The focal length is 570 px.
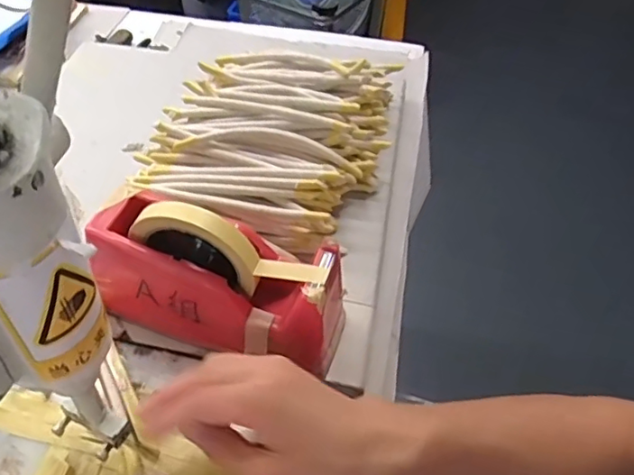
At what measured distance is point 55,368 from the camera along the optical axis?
27.0 cm

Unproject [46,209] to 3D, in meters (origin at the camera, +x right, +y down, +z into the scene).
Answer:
(-0.106, -0.011, 0.216)

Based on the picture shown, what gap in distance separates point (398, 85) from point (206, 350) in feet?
1.384

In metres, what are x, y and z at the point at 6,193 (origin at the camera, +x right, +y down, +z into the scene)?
(-0.111, -0.016, 0.195)

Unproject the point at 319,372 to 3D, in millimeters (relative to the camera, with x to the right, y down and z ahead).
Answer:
(2, 105, 444)

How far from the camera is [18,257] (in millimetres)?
215

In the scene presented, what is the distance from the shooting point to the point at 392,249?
62.5cm

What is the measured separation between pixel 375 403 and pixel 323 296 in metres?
0.078

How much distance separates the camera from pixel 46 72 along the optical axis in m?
0.267

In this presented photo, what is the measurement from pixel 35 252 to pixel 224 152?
0.339m

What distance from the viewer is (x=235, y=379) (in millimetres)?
342

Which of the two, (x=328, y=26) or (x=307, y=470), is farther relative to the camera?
(x=328, y=26)

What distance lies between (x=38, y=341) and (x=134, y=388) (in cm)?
19.1

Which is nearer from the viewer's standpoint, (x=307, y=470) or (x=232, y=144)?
(x=307, y=470)

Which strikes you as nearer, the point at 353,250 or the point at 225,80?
the point at 353,250

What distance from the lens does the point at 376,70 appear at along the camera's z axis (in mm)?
640

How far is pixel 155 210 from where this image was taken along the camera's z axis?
15.60 inches

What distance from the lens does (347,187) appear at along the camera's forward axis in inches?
22.32

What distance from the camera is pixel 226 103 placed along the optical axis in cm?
57.8

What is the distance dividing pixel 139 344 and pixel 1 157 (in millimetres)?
287

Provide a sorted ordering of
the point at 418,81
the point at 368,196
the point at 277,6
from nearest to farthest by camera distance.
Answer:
the point at 368,196 → the point at 418,81 → the point at 277,6

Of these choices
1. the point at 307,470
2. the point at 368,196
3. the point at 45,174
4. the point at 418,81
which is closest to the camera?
the point at 45,174

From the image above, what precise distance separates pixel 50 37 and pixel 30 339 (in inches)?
5.49
